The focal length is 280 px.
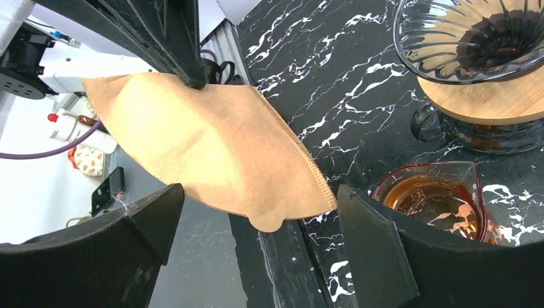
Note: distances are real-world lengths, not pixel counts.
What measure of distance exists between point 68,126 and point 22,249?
85.3cm

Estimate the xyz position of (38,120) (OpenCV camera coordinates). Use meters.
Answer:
(-1.864, -0.292, 2.193)

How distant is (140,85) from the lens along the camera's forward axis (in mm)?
150

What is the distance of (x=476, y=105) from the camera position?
0.206 meters

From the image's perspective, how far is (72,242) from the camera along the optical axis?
71 mm

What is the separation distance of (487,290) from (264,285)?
37.4 cm

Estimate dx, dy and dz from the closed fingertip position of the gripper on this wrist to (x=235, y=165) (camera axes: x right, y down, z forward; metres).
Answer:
(-0.012, -0.013, 0.002)

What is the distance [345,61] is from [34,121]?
2.643 m

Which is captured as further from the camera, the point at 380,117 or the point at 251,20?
the point at 251,20

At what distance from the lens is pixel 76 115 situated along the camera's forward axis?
0.767 m

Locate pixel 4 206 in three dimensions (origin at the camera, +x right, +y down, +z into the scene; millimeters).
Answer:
(-1759, 324, 1805)

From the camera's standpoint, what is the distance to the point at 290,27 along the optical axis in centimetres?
53.5

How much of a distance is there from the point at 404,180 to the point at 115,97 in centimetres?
20.8

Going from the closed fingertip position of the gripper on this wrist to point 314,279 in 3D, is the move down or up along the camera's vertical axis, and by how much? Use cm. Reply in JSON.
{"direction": "down", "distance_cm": 13.7}

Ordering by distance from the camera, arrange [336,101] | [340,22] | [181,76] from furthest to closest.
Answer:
[340,22] > [336,101] > [181,76]

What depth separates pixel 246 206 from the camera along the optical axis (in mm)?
148

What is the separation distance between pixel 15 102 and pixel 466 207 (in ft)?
9.500

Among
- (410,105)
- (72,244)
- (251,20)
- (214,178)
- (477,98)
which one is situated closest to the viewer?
(72,244)

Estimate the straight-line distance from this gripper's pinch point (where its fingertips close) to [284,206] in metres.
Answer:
0.021

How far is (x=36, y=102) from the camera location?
2235 millimetres

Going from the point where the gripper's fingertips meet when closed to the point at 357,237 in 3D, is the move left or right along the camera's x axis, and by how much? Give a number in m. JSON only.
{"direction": "right", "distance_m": 0.043}

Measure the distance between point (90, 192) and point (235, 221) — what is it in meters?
2.371

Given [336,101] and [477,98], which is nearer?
[477,98]

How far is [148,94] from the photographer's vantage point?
0.150 metres

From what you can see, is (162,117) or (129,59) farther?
(129,59)

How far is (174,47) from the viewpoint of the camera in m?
0.173

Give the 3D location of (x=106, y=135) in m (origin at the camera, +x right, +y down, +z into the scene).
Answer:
(-0.493, -0.065, 0.819)
